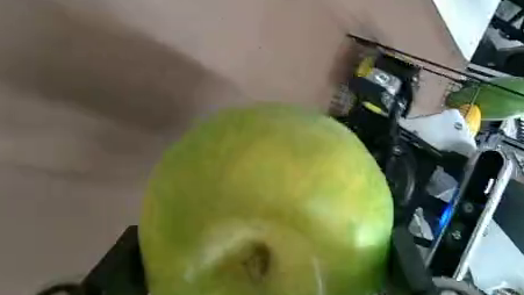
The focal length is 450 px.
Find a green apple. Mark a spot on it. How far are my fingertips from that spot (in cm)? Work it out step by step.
Where the fingertips would meet: at (270, 238), depth ≈ 15.6 cm
Green apple: at (267, 216), depth ≈ 11.5 cm
Ahead = object depth - fingertip depth = 11.5 - 15.6 = -4.1 cm
Right of the fingertips ≈ 0.1 cm
Down from the fingertips ≈ -1.9 cm
Straight-line distance = √(ahead² + right² + down²) = √((-4.1)² + 0.1² + (-1.9)²) = 4.5 cm
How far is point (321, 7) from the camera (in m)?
0.726
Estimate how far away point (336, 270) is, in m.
0.117
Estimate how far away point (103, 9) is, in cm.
46.8
